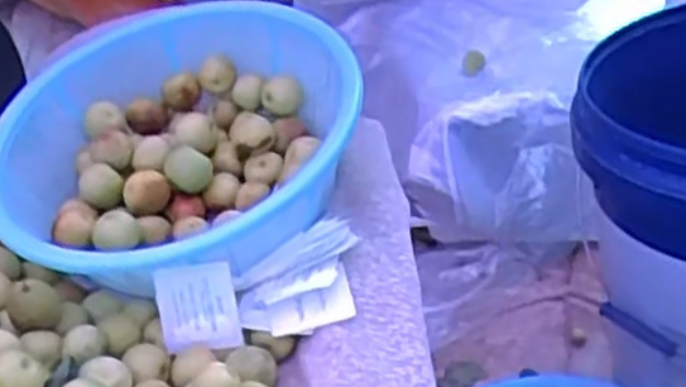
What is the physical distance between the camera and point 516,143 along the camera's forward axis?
116.8 centimetres

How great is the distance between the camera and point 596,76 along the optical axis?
3.277ft

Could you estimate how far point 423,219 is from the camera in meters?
1.15

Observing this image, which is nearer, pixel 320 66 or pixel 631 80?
pixel 320 66

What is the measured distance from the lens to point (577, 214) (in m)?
1.20

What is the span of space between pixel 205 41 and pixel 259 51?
4.4 cm

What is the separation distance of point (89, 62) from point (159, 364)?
0.829ft

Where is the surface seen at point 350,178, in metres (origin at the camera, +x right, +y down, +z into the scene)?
(0.006, -0.011, 0.722)

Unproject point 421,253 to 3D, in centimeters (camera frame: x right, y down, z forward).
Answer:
(10.5, 8.1, 128.0)

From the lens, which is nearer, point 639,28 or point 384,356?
point 384,356

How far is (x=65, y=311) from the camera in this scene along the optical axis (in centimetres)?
61.7

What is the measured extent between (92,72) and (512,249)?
27.80 inches

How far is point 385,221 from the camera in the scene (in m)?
0.69

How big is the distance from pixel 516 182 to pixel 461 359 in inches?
8.94

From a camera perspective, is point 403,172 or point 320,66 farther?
point 403,172

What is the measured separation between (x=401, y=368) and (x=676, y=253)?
30.9cm

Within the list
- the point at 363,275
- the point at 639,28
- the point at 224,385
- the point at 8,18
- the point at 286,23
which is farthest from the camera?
the point at 8,18

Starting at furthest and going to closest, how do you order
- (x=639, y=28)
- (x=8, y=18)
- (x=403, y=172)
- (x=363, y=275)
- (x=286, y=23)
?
(x=8, y=18) > (x=403, y=172) > (x=639, y=28) > (x=286, y=23) > (x=363, y=275)

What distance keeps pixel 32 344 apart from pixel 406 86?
0.75m

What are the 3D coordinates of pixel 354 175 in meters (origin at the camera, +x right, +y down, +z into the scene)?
(0.009, -0.014, 0.727)

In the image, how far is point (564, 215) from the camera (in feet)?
4.00

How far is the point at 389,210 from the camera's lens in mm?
696

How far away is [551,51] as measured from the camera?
128.1 centimetres
